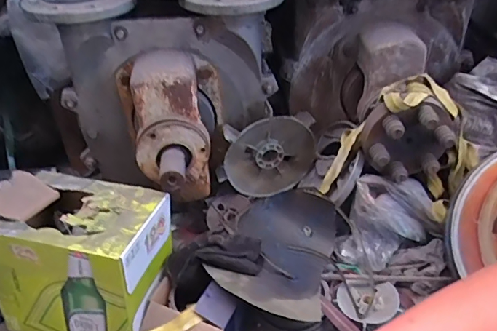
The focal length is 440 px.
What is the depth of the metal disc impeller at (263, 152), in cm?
108.7
